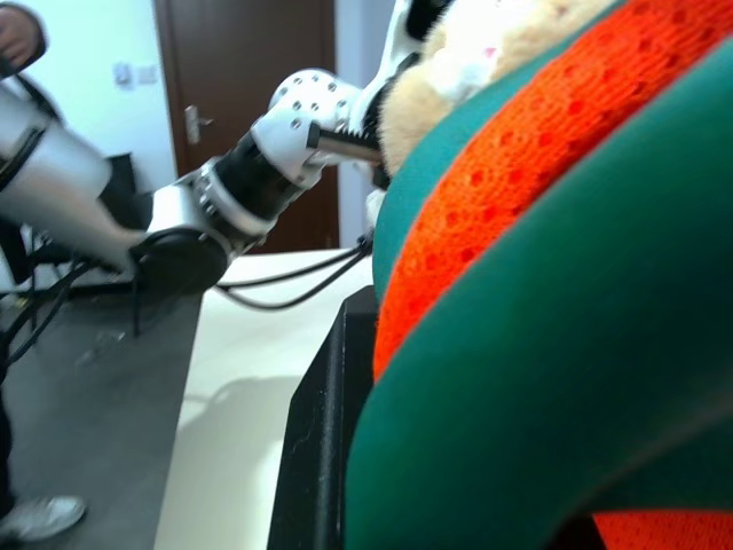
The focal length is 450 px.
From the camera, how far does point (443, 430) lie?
54mm

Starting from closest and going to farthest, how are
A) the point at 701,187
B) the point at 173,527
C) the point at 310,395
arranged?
the point at 701,187
the point at 310,395
the point at 173,527

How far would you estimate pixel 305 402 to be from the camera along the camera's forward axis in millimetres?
70

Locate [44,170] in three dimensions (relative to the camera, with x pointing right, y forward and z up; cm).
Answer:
(-19.0, 26.9, 6.2)

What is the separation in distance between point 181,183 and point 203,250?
2.15 inches

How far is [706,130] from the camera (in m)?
0.045

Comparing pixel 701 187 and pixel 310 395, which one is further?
pixel 310 395

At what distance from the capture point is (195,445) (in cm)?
34.6

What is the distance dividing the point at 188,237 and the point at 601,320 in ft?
0.974

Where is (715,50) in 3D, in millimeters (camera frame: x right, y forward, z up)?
(40, 50, 25)

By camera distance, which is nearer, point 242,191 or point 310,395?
point 310,395

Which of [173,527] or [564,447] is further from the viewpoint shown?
[173,527]

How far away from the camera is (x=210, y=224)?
317 millimetres

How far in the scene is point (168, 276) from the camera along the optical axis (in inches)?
12.39

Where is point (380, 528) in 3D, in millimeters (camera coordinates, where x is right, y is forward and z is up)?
(3, 57, -32)

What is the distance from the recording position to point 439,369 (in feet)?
0.179

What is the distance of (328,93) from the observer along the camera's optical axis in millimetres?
289

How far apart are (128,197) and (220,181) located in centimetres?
6.9

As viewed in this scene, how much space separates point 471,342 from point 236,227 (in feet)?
0.946

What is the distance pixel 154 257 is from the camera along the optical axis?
0.306 metres

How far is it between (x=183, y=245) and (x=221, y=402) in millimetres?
158

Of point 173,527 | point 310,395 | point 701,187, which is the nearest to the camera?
point 701,187
